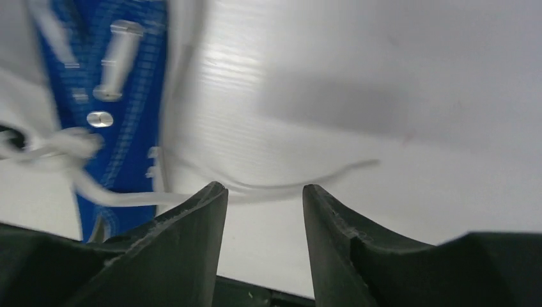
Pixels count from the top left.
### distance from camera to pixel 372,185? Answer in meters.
about 0.212 m

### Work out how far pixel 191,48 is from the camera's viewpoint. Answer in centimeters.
about 17.3 cm

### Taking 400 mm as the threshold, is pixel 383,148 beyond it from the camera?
no

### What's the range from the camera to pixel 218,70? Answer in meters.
about 0.179 m

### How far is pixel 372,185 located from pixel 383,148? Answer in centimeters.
about 3.3 cm

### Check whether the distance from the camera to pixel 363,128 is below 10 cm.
no

